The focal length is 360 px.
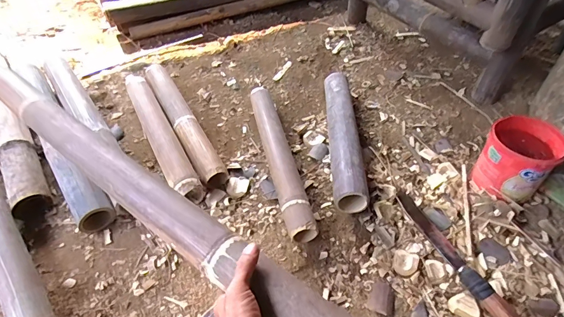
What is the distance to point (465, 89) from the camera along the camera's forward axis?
42.44 inches

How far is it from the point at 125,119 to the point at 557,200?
3.568ft

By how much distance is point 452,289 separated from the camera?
698mm

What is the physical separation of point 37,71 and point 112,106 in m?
0.237

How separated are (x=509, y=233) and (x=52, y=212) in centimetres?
99.7

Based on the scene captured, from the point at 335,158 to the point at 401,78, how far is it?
1.558 ft

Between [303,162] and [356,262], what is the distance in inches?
11.13

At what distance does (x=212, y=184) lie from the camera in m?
0.821

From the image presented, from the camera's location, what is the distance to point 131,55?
3.939 ft

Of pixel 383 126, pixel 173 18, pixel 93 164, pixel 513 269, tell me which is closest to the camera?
pixel 93 164

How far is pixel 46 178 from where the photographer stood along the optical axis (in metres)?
0.844

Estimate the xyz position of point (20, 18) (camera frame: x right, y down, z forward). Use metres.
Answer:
(-0.976, -0.520, 1.347)

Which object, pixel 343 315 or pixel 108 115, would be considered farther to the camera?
pixel 108 115

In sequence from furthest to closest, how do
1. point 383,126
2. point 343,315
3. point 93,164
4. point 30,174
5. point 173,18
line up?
point 173,18
point 383,126
point 30,174
point 93,164
point 343,315

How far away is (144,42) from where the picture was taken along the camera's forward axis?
125.1 cm

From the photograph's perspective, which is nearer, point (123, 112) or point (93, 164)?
point (93, 164)

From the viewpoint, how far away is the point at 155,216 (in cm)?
49.7

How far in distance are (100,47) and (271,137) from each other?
2.489ft

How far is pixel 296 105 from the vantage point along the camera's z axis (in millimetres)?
1069

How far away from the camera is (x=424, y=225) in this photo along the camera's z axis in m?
0.772

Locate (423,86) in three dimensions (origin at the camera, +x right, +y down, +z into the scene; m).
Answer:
(0.435, -0.220, 1.110)

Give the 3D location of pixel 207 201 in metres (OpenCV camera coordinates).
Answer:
(-0.167, 0.097, 0.814)
